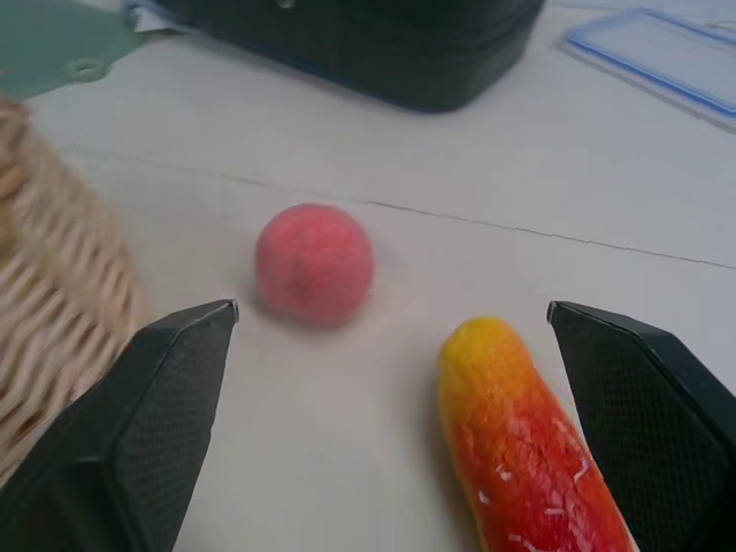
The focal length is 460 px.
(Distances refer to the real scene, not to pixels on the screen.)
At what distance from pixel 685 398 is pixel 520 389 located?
4.02 inches

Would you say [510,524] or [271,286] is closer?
[510,524]

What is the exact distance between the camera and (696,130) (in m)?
0.36

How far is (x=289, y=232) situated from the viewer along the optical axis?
0.647ft

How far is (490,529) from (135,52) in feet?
1.50

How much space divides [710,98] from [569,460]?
41.8 cm

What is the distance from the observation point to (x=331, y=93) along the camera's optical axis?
14.64 inches

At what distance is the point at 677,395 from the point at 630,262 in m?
0.23

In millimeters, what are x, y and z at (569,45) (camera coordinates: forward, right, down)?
(458, 212, -235)

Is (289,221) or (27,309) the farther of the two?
(289,221)

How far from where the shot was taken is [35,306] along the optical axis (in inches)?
5.42

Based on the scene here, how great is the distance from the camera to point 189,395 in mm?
75

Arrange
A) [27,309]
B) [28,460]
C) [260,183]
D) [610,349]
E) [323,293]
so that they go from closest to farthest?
1. [28,460]
2. [610,349]
3. [27,309]
4. [323,293]
5. [260,183]

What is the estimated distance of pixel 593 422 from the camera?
0.09 meters

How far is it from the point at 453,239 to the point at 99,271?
18.5 centimetres

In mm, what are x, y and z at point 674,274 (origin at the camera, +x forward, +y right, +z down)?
(257, 179, -1)

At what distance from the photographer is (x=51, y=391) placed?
14.1 centimetres

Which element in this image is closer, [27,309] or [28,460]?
[28,460]

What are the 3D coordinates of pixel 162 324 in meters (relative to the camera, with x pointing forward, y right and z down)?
(0.077, -0.034, 0.008)

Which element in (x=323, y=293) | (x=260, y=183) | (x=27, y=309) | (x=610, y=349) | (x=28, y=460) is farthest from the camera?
(x=260, y=183)

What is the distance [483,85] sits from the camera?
37.8cm

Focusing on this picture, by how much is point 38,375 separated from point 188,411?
3.75 inches

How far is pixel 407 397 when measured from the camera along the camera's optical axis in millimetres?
200
